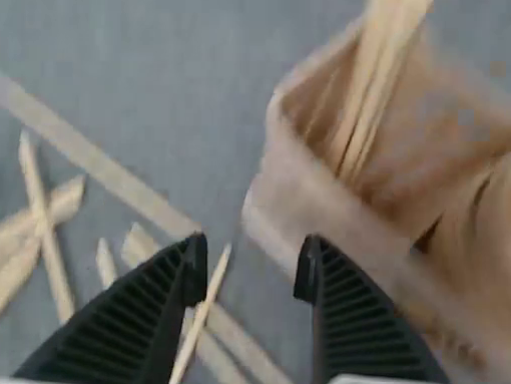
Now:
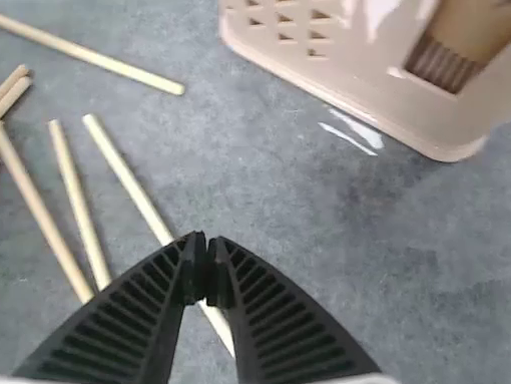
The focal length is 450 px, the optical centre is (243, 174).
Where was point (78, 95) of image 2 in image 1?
[119, 225]
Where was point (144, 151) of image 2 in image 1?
hidden
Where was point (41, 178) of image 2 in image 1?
[70, 287]
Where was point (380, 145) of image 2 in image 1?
hidden
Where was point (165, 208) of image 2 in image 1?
hidden
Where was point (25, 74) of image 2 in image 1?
[81, 193]
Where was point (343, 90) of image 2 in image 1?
hidden
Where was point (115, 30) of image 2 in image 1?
[163, 180]
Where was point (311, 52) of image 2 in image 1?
hidden
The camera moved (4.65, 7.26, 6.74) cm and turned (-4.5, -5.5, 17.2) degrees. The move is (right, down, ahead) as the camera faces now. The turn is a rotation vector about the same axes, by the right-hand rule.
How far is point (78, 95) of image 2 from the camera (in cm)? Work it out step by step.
In image 1: (119, 225)
Lens distortion: small
Corrected for the turn = (119, 225) rotated by (4.5, 5.5, -17.2) degrees = (179, 216)
Shift in y = 216 − 95 = 121 px
Pixels from centre = 216 − 174 = 42 px
Depth = (focal length × move down − pixels from centre × move ahead) / shift = (450 × 7.26 − 42 × 6.74) / 121 = (3267 − 283.08) / 121 = 2983.92 / 121 = 24.7 cm
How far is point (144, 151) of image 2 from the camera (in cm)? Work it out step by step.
In image 1: hidden, so can't triangulate
Depth ≈ 23.8 cm
